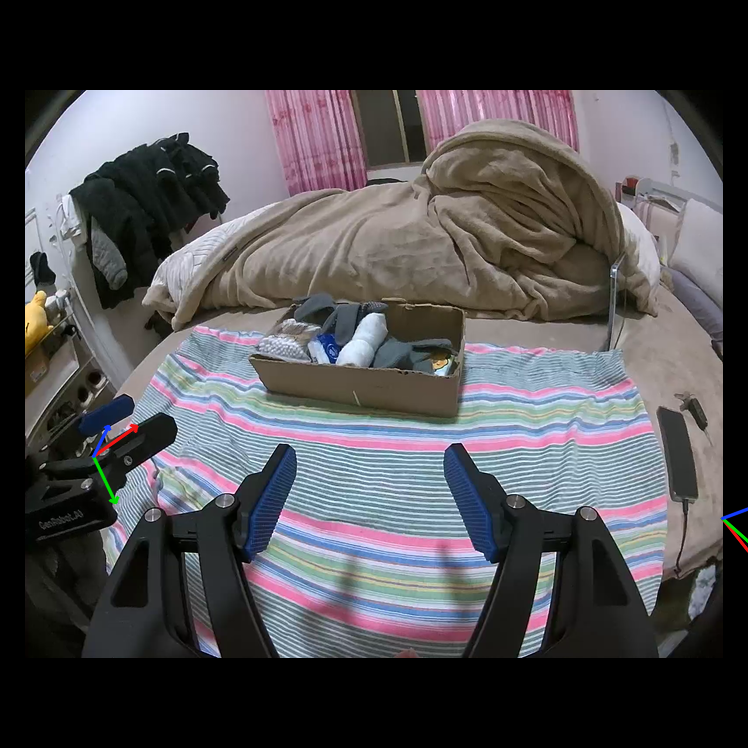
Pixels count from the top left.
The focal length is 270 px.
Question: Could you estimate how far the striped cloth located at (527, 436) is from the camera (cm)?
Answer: 23.5 centimeters

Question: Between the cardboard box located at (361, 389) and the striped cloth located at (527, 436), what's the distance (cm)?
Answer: 18.2 centimeters

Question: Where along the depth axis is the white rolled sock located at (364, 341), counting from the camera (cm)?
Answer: 29.2 centimeters

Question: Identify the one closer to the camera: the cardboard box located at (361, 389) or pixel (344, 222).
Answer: the cardboard box located at (361, 389)

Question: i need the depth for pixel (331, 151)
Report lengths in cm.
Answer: 200.9 centimeters

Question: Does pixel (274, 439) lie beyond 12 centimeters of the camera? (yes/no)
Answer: yes

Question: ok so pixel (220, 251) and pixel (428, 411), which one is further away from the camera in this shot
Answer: pixel (220, 251)

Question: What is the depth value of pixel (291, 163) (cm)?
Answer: 216.5 centimeters

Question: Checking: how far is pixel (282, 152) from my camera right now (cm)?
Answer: 210.3 centimeters

